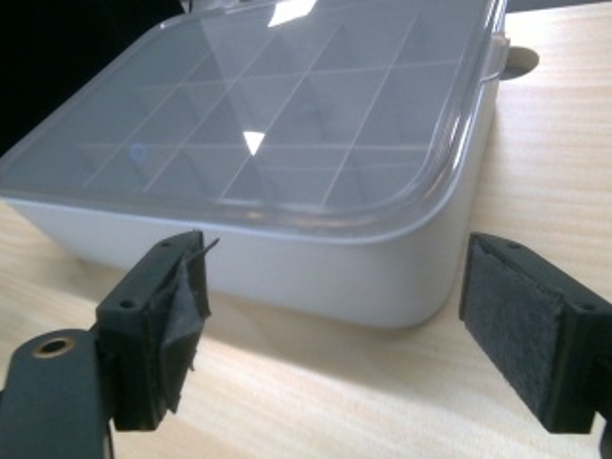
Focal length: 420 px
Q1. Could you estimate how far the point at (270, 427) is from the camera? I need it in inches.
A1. Looks like 7.9 inches.

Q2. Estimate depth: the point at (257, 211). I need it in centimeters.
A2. That's 17.6 centimeters.

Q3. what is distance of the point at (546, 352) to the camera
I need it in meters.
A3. The depth is 0.073 meters.

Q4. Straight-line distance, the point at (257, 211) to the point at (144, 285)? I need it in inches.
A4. That's roughly 4.1 inches.

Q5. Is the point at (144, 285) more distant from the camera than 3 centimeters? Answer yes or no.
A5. Yes.

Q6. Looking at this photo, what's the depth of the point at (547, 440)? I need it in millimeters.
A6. I'd say 166 millimeters.

